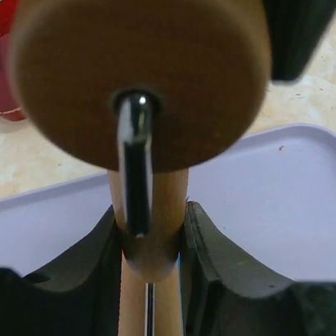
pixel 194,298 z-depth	10 cm
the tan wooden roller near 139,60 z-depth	5 cm
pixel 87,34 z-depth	5 cm
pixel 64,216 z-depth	27 cm
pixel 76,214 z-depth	27 cm
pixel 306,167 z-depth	26 cm
